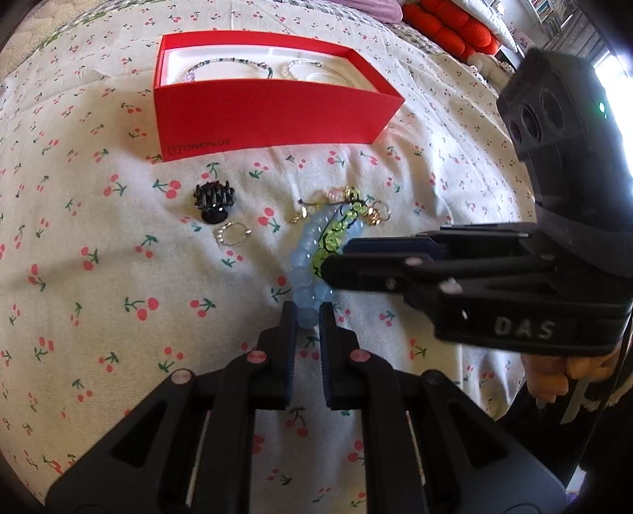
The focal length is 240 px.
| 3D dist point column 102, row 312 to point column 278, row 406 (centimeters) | 9.7 |
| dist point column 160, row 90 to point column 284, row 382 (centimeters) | 13.7 |
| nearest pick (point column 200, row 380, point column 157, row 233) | point column 200, row 380 |
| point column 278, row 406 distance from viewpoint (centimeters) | 6.6 |
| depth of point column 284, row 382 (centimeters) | 7.0 |
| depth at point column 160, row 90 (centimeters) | 8.4 |
